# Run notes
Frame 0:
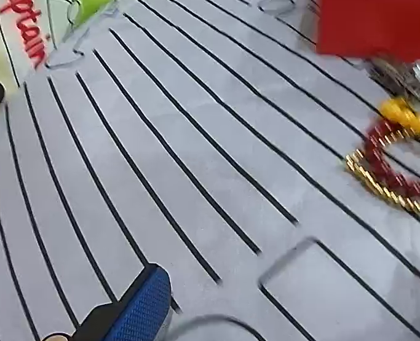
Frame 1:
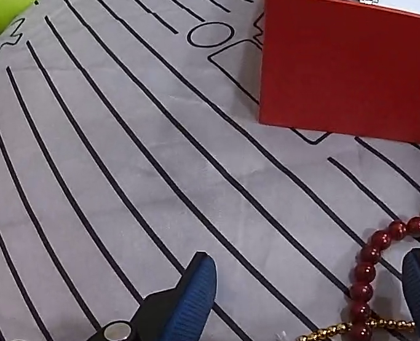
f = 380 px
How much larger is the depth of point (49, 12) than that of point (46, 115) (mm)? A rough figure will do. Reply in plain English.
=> By about 58 millimeters.
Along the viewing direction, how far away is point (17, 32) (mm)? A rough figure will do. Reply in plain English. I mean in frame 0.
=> Depth: 245 millimeters.
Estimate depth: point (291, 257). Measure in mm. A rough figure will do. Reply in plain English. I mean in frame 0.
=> Approximately 134 millimeters.
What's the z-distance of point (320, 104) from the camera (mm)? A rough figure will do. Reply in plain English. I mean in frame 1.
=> Depth: 146 millimeters.
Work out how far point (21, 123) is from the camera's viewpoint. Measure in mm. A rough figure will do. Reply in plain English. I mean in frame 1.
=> 175 millimeters.
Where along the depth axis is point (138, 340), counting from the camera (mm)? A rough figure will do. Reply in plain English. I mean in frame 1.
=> Somewhere near 79 millimeters.
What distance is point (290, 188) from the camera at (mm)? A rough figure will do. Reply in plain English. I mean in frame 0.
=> Roughly 153 millimeters from the viewpoint.
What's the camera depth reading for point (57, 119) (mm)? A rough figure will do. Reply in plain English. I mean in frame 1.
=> That's 175 millimeters.
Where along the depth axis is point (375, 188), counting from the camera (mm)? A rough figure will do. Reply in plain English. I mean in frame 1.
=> Depth: 141 millimeters.
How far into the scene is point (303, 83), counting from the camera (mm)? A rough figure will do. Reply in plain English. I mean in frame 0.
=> Point (303, 83) sits about 194 millimeters away.
